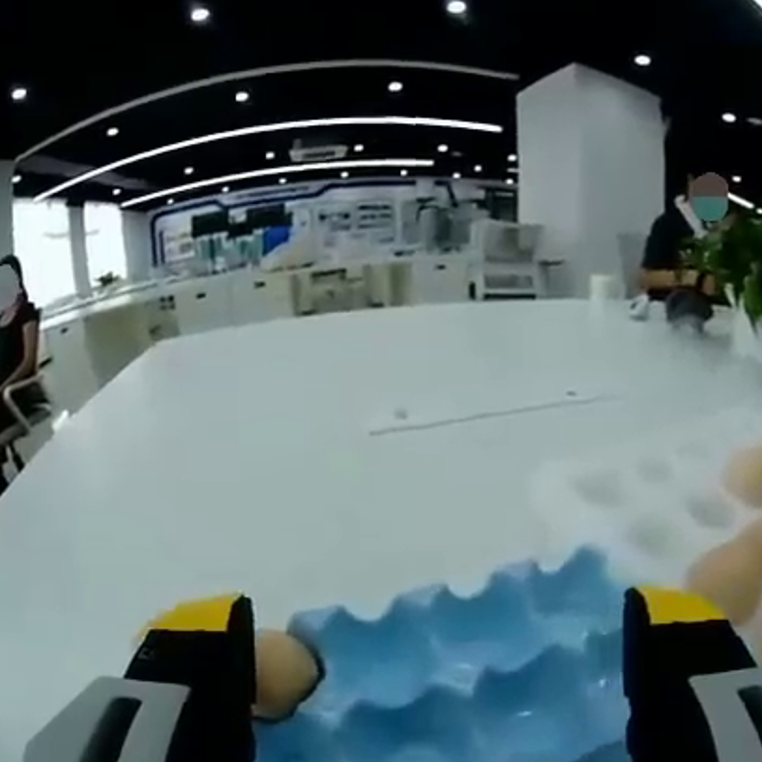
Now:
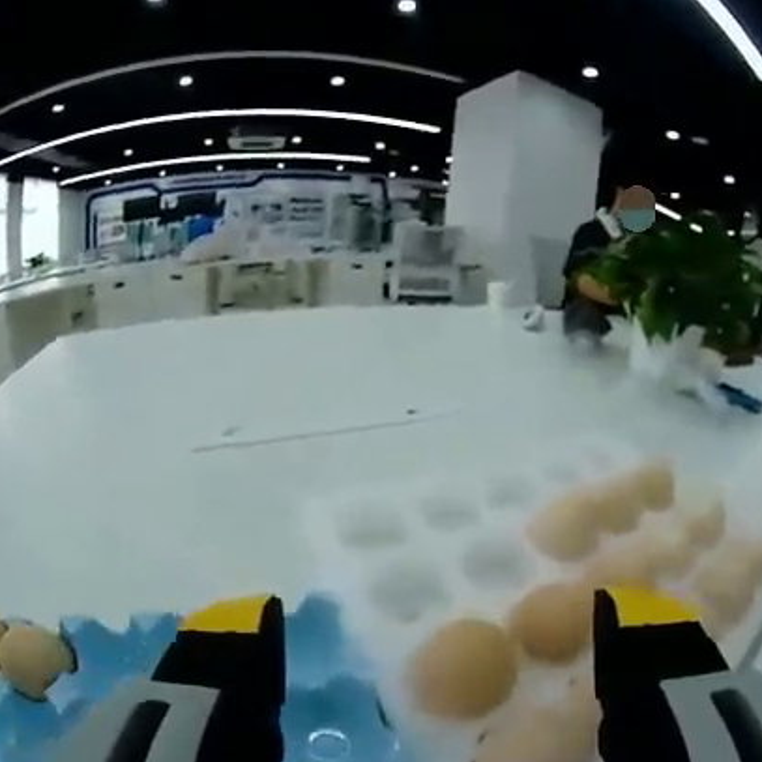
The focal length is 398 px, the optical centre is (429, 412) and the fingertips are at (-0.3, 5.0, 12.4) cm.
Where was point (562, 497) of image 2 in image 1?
[742, 452]
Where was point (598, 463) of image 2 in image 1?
[748, 429]
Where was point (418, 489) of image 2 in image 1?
[623, 453]
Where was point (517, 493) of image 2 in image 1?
[701, 454]
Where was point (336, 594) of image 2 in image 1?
[599, 544]
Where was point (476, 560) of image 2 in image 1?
[693, 507]
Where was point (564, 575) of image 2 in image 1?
[759, 516]
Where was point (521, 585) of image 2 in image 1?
[731, 525]
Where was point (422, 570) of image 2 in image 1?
[658, 517]
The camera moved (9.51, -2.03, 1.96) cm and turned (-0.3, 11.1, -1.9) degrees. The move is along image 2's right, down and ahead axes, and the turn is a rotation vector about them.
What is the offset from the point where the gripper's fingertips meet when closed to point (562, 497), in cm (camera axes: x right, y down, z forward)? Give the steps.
Match in image 1: (742, 452)
Lens distortion: too large to triangulate
Estimated depth ≈ 24.2 cm
Right of the camera ≈ 8.5 cm
Down from the camera ≈ 5.5 cm
Offset = (right, down, depth) - fingertips = (8.5, 5.5, 24.2) - (-0.3, 5.0, 12.4) = (8.8, 0.5, 11.8) cm
Between the fingers? no
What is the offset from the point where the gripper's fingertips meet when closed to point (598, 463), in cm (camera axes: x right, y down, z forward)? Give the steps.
Match in image 1: (748, 429)
Lens distortion: too large to triangulate
Estimated depth ≈ 32.1 cm
Right of the camera ≈ 14.6 cm
Down from the camera ≈ 4.4 cm
Offset = (right, down, depth) - fingertips = (14.6, 4.4, 32.1) - (-0.3, 5.0, 12.4) = (14.9, -0.6, 19.7) cm
Between the fingers? no
